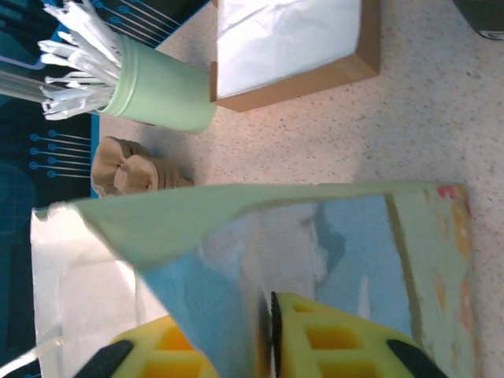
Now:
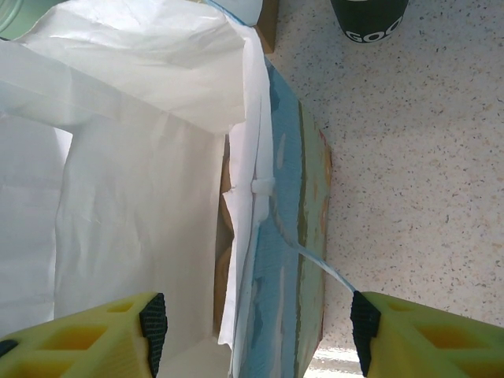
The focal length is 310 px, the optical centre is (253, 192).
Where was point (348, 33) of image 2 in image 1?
[483, 32]
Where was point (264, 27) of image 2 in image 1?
[364, 52]
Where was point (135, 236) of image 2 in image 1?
hidden
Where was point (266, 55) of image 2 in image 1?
[371, 79]
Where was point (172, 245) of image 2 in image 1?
hidden
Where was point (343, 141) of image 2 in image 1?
[491, 175]
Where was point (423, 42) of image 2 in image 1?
out of view
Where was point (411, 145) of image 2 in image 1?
out of view
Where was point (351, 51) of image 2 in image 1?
[491, 53]
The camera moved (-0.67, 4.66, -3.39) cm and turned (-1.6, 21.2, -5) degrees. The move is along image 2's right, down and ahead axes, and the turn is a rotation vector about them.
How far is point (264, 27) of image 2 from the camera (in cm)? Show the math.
In image 1: (364, 52)
Lens distortion: small
Without the rotation = (364, 52) rotated by (1.6, -21.2, 5) degrees = (257, 56)
Shift in y = 56 - 27 = 29 px
Pixels from centre = 56 - 192 = -136 px
Depth = (focal length × move down - pixels from centre × move ahead) / shift = (310 × 4.66 - (-136) × (-3.39)) / 29 = (1444.6 - 461.04) / 29 = 983.56 / 29 = 33.9 cm
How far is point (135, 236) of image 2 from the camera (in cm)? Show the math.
In image 1: hidden, so can't triangulate
Depth ≈ 23.4 cm
